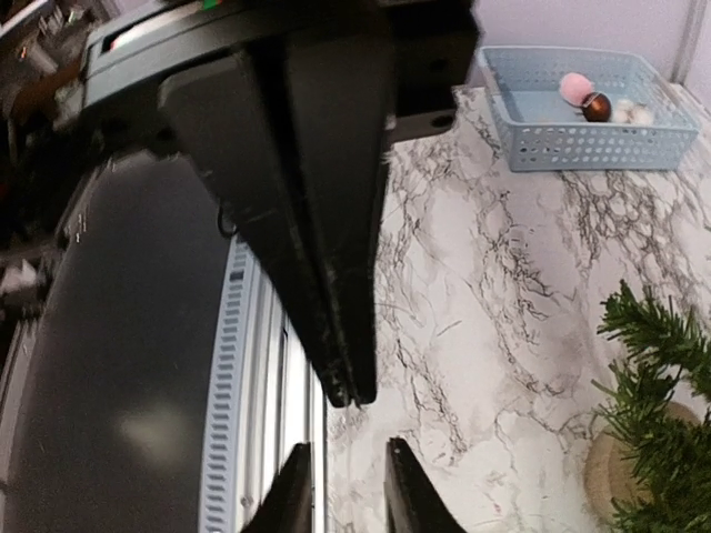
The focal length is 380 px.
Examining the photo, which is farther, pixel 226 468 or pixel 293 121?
pixel 226 468

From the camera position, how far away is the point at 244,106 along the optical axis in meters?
0.06

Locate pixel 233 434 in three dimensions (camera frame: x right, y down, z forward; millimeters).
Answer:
(-111, 169, 343)

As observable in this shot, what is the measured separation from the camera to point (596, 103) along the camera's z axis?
1.441ft

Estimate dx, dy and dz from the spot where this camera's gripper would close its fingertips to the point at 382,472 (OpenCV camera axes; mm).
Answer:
(31, 128, 203)

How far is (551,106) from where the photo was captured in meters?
0.51

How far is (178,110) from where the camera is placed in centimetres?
6.4

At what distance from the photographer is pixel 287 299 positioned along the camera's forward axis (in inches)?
2.93

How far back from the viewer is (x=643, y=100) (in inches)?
17.42

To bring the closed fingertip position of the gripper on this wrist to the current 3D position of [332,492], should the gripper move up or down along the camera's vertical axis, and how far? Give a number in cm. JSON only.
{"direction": "down", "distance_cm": 14.8}

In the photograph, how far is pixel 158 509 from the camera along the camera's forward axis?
0.31 metres

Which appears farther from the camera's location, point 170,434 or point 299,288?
point 170,434

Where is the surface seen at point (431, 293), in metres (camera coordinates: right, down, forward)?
(0.087, 0.030, 0.384)

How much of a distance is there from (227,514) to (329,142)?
0.36m

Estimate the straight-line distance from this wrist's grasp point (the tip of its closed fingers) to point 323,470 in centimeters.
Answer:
25.3

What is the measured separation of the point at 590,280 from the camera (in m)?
0.35

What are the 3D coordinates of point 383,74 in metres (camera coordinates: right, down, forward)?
(0.007, -0.034, 0.063)

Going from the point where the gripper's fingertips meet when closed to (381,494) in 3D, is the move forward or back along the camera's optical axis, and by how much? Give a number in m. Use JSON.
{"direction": "forward", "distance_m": 0.192}

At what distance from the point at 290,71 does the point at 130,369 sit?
46.0 cm

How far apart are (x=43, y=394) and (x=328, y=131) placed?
0.60m

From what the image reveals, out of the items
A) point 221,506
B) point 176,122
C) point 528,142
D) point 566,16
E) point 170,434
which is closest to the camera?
point 176,122

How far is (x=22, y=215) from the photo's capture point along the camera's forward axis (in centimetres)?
216.2

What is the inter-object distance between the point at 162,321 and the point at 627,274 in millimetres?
547

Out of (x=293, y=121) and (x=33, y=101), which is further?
(x=33, y=101)

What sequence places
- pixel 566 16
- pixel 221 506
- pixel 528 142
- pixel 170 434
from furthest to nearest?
pixel 566 16, pixel 528 142, pixel 170 434, pixel 221 506

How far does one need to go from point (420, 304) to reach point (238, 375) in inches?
7.94

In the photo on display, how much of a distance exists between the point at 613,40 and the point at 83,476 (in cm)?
106.1
